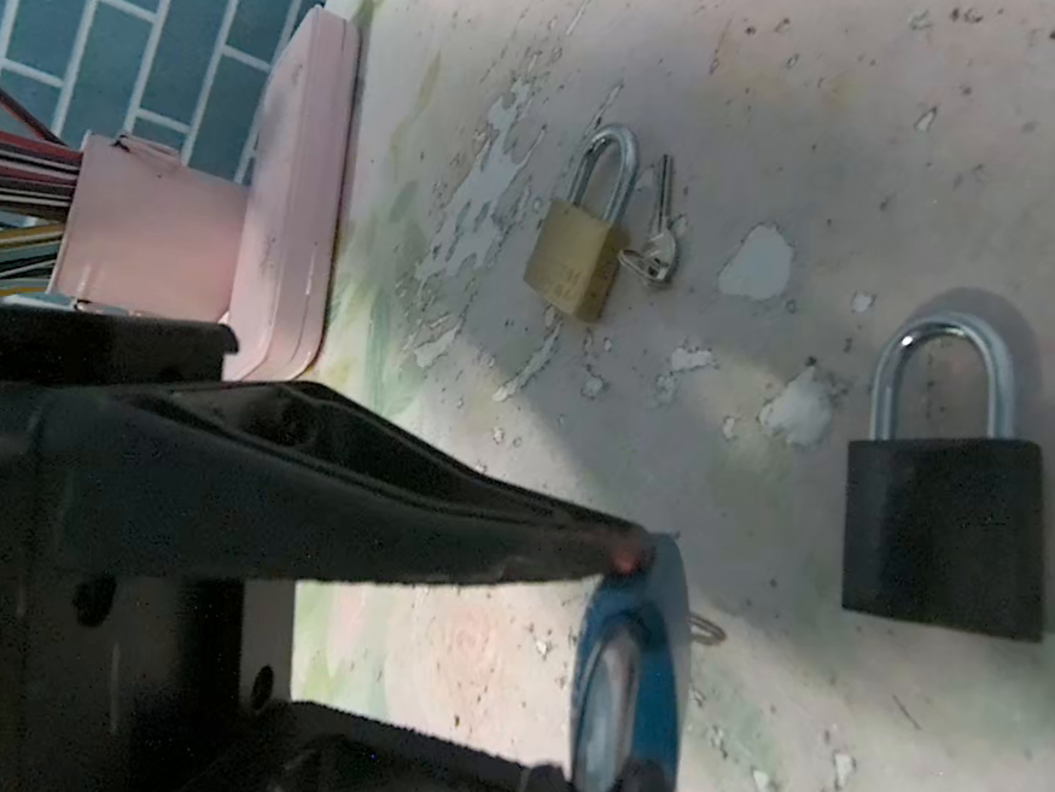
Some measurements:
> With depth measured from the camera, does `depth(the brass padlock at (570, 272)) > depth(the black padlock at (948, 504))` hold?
Yes.
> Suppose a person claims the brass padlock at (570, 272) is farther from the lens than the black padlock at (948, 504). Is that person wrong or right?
Right.
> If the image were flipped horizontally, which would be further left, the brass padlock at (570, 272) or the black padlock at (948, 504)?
The black padlock.
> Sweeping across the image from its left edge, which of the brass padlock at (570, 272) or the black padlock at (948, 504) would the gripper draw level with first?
The brass padlock.
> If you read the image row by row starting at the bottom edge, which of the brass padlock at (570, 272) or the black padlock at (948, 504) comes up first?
The black padlock.
